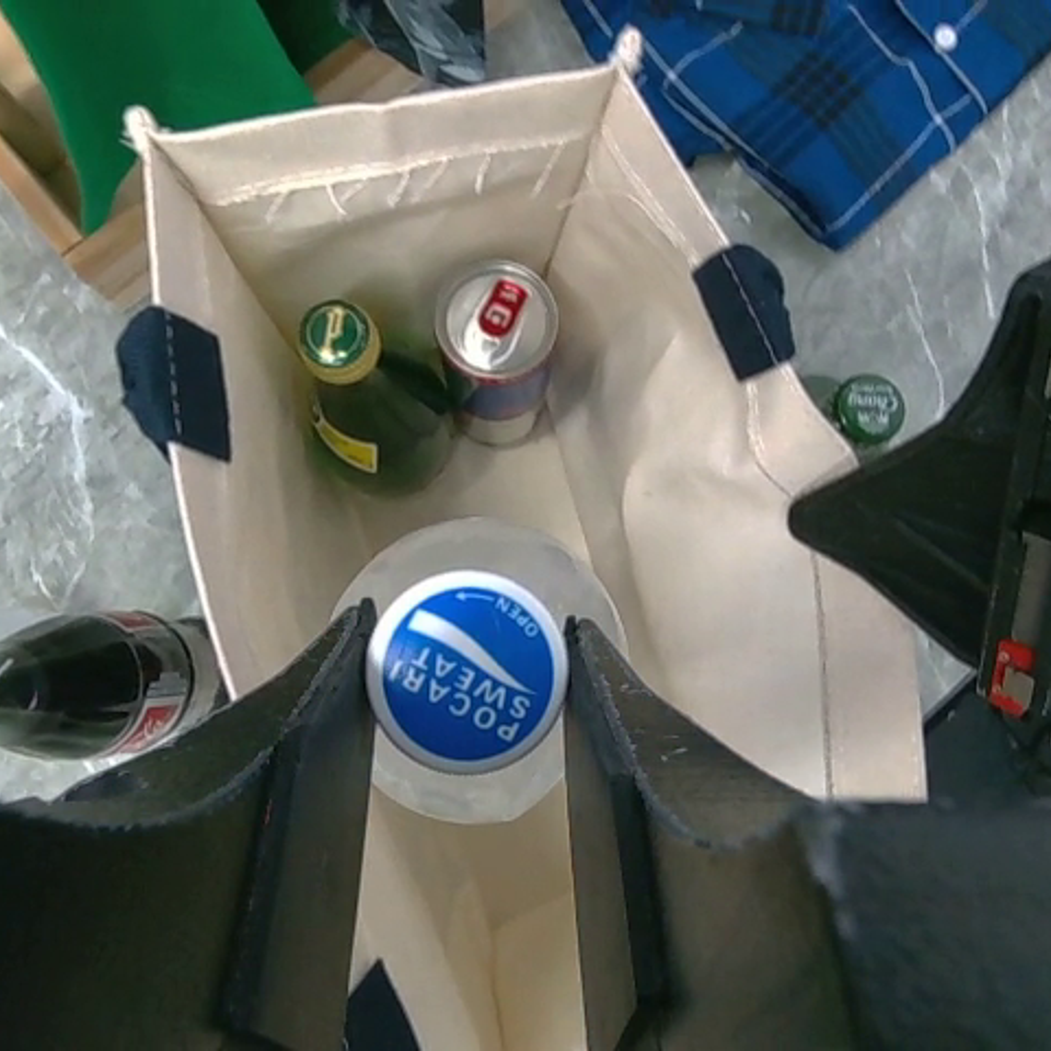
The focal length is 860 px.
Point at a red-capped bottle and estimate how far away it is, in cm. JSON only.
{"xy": [104, 684], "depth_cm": 30.8}
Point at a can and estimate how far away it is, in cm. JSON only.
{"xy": [498, 312], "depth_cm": 36.0}
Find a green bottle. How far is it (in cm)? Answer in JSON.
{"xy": [379, 403], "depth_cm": 35.1}
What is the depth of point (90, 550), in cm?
47.9
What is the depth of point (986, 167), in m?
0.513
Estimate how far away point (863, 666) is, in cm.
25.4
